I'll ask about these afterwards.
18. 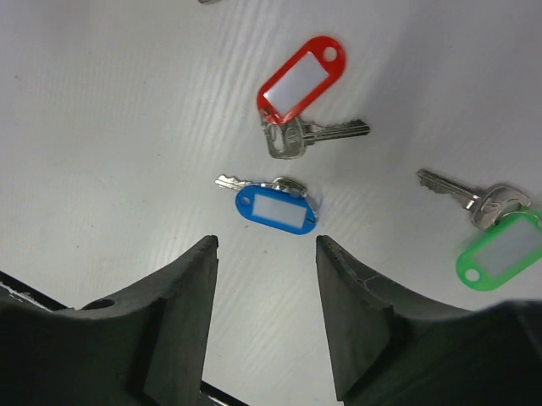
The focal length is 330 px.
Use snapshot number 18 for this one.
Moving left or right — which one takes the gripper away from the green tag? Left
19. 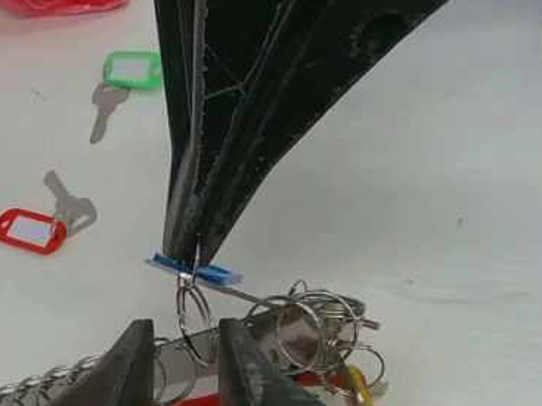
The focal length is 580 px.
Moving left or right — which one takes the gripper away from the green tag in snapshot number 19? Right
